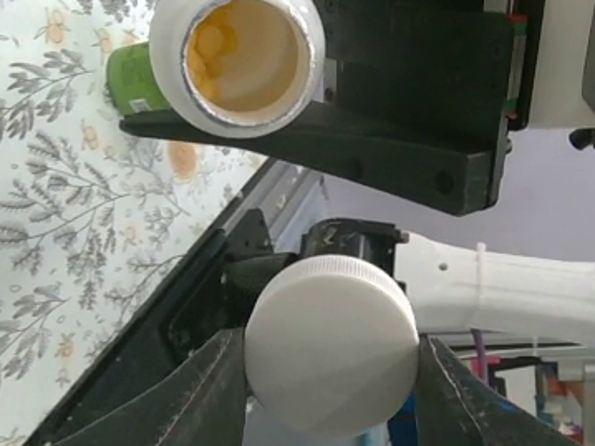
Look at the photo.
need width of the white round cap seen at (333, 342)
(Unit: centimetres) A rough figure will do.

4 centimetres

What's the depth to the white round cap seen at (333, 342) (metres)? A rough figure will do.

0.14 metres

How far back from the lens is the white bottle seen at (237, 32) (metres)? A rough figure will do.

0.18 metres

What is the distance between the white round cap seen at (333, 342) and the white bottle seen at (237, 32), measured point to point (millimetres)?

98 millimetres

